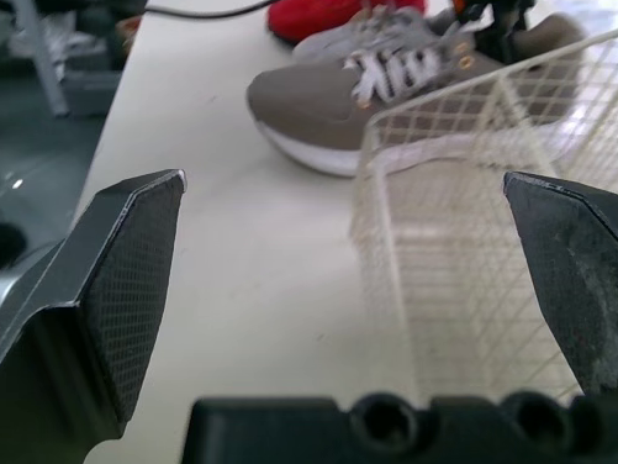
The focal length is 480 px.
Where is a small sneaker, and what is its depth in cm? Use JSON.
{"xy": [390, 30], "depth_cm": 38.2}
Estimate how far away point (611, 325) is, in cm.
6.8
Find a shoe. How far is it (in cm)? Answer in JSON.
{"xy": [300, 15], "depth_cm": 46.4}
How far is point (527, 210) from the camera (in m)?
0.094
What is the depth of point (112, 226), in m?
0.069
